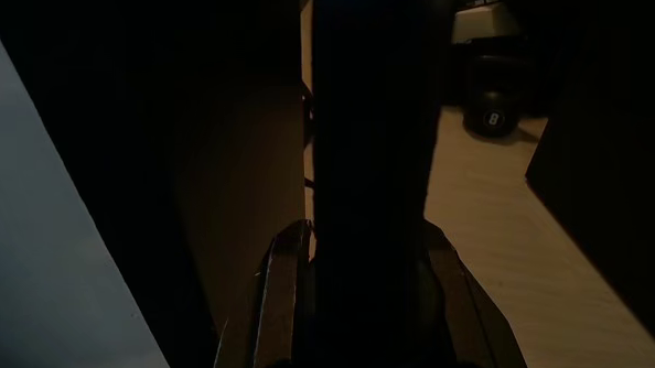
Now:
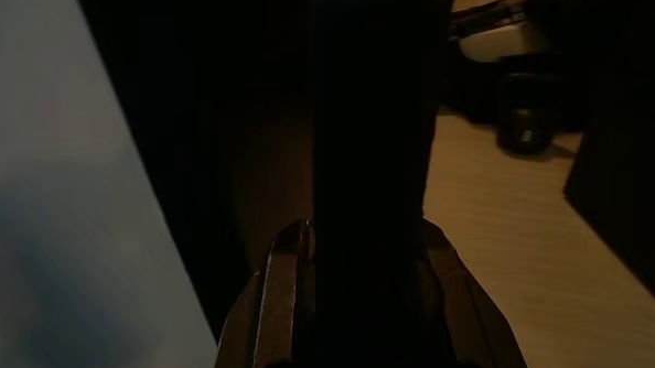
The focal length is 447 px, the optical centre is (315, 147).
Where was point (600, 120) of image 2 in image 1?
[566, 106]
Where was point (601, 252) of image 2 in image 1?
[559, 235]
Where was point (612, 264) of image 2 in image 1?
[568, 247]
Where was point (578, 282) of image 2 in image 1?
[536, 264]
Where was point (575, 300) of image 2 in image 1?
[532, 281]
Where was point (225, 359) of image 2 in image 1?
on the gripper
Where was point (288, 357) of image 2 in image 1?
on the gripper
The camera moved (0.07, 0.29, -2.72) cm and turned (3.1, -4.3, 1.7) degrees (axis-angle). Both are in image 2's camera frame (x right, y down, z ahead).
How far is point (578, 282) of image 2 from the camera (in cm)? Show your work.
Match in image 1: (536, 264)
Lens distortion: small
With the camera's turn undone = (536, 264) rotated by (-3.1, 4.3, -1.7) degrees = (587, 288)
Parallax in x = 587 - 578 = 9 px, too small to triangulate
Depth by eye ≈ 86.7 cm
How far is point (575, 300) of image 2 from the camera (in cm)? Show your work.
Match in image 1: (532, 281)
Lens distortion: small
With the camera's turn undone = (532, 281) rotated by (-3.1, 4.3, -1.7) degrees = (584, 307)
Parallax in x = 584 - 575 = 9 px, too small to triangulate
Depth by eye ≈ 84.2 cm
